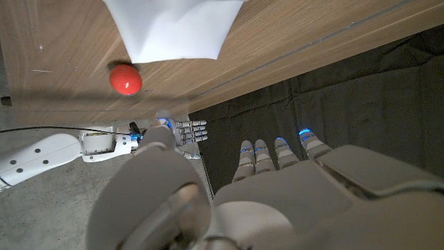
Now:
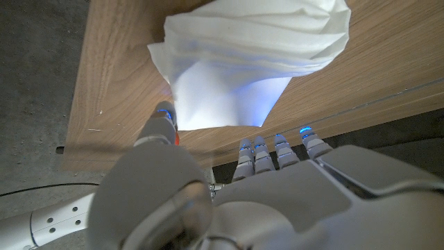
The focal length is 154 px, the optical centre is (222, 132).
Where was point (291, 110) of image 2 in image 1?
[252, 46]
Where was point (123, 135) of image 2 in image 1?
[79, 77]
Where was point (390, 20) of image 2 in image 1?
out of view
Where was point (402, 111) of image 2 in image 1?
[353, 47]
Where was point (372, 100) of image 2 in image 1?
[325, 34]
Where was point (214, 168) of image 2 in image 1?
[189, 115]
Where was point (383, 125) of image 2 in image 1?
[339, 63]
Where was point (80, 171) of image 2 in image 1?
[42, 125]
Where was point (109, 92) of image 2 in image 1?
[42, 19]
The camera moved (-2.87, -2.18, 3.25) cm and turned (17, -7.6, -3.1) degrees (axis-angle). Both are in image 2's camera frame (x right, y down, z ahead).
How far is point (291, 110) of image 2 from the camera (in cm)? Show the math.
Same point in image 1: (252, 46)
Lens distortion: small, but non-square pixels can throw off triangulation
Depth by eye ≈ 33.5 cm
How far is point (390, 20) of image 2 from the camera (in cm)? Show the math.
Same point in image 1: out of view, so can't triangulate
Depth by eye ≈ 15.6 cm
